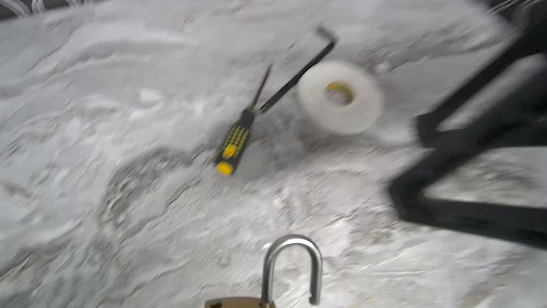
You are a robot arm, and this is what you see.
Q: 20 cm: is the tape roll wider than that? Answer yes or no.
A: no
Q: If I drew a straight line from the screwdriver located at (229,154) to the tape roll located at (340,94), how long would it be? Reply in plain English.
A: Somewhere around 19.8 cm.
